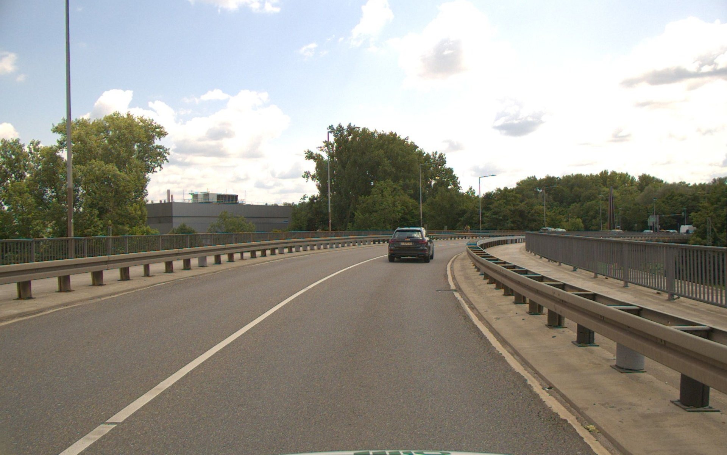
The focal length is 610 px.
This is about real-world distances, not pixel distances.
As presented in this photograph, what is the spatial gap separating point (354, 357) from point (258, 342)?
5.04ft

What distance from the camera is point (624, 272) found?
45.3 feet

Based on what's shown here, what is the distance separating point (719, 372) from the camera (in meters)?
4.06

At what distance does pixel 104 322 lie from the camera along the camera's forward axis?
9.37 metres

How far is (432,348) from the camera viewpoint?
7880 millimetres

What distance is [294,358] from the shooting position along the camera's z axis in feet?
23.4

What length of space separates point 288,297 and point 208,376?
23.1ft

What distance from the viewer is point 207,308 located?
11166mm

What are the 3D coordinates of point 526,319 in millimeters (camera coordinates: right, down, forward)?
(2469, 1429, 9594)

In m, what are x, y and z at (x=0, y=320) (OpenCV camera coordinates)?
(-5.64, 1.41, 9.35)

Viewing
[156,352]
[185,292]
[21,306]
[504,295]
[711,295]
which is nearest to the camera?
[156,352]

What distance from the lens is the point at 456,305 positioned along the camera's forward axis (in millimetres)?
12173

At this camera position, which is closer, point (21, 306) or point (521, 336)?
point (521, 336)

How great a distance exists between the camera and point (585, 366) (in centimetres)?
636

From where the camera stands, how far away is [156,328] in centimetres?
891

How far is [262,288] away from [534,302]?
707cm

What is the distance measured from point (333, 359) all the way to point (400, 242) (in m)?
18.1

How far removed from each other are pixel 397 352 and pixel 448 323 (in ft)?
8.94

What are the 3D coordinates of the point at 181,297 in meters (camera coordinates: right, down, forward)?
(-3.95, 1.47, 12.85)

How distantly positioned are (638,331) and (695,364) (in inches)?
42.1

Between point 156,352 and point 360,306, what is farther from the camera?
point 360,306

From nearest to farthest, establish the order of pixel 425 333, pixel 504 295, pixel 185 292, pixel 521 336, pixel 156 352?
pixel 156 352
pixel 521 336
pixel 425 333
pixel 504 295
pixel 185 292

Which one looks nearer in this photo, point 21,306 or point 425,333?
point 425,333
